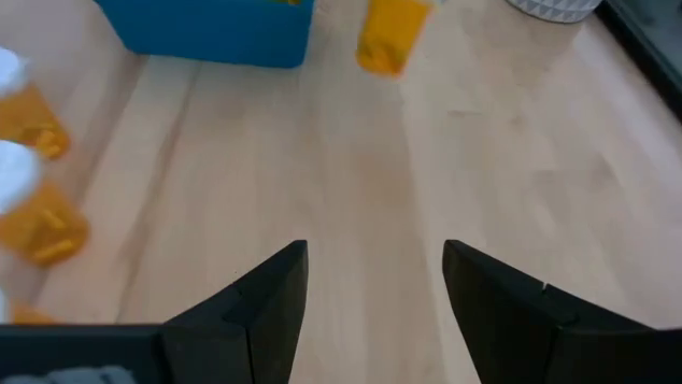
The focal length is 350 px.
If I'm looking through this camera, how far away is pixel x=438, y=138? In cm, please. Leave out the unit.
30.5

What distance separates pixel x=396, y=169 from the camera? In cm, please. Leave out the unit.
28.0

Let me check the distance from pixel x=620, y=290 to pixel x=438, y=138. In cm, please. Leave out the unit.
17.3

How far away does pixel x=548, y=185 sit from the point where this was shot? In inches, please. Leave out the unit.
11.4

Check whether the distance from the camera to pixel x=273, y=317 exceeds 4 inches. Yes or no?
No.

